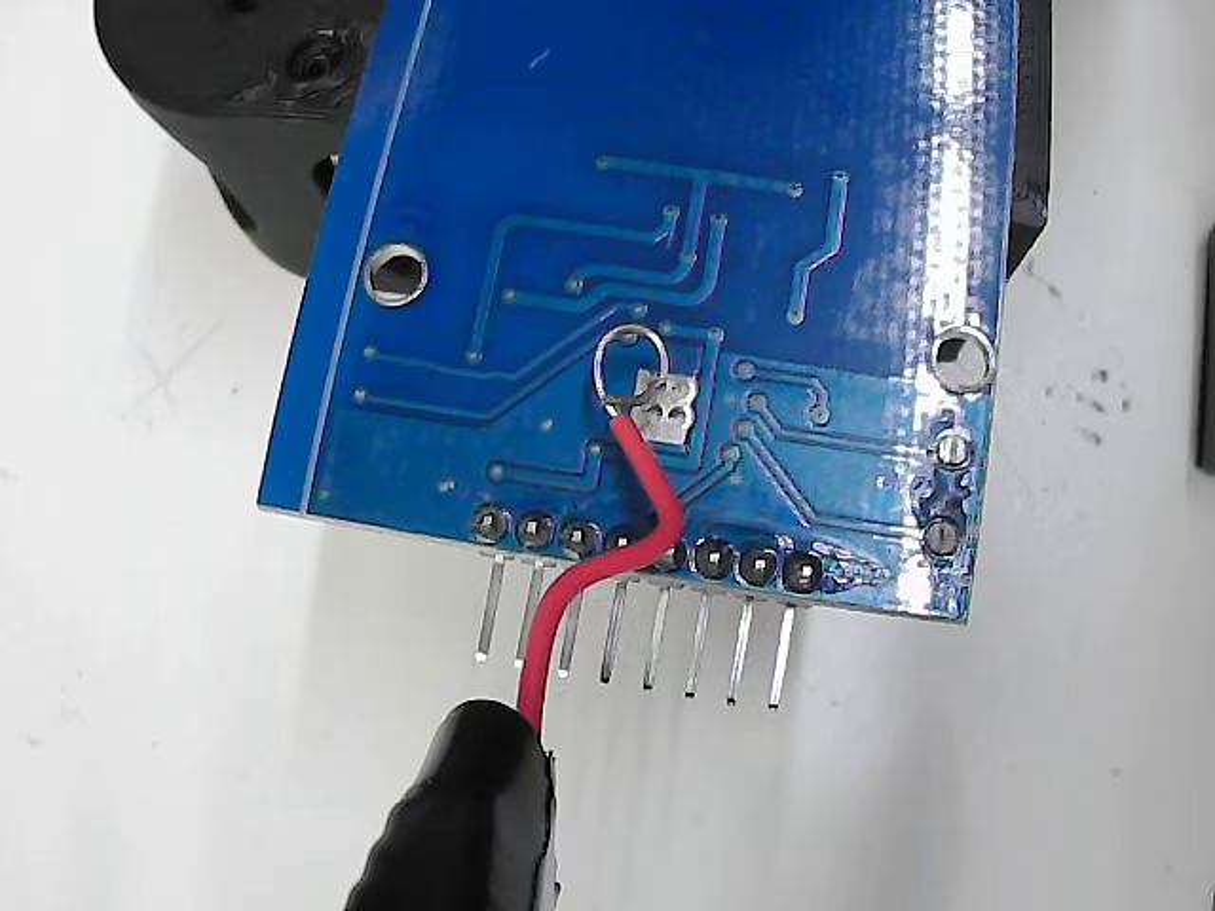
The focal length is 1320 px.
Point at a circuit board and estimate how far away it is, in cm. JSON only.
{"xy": [762, 181], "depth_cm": 16.4}
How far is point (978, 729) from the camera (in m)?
0.226
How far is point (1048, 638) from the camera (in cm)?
22.9
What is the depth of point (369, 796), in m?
0.229
